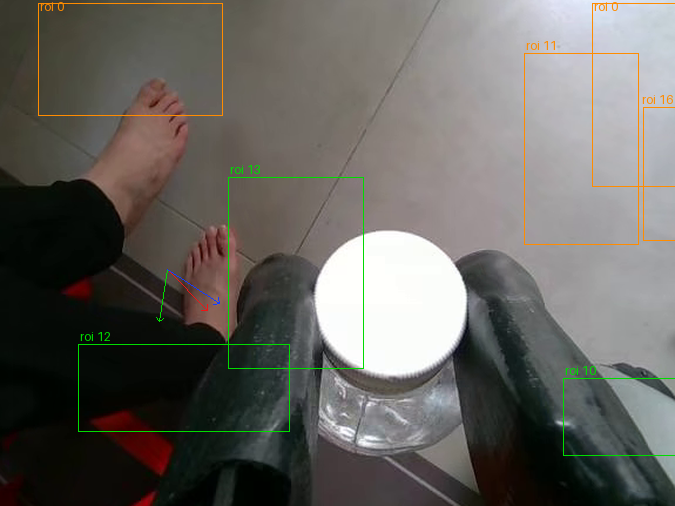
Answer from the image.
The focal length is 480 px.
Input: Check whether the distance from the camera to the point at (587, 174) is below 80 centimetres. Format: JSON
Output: {"answer": true}
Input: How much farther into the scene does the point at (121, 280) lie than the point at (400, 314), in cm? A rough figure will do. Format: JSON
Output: {"answer_cm": 67}
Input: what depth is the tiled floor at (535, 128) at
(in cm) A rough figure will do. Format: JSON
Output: {"answer_cm": 60}
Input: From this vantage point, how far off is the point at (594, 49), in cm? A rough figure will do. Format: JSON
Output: {"answer_cm": 58}
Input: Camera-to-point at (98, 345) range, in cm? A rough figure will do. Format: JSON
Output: {"answer_cm": 36}
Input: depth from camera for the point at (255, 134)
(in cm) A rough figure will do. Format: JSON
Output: {"answer_cm": 70}
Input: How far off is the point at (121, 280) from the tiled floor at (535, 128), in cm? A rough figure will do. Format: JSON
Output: {"answer_cm": 64}
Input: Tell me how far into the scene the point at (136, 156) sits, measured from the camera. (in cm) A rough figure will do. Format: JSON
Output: {"answer_cm": 59}
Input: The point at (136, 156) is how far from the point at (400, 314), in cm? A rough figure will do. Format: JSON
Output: {"answer_cm": 59}
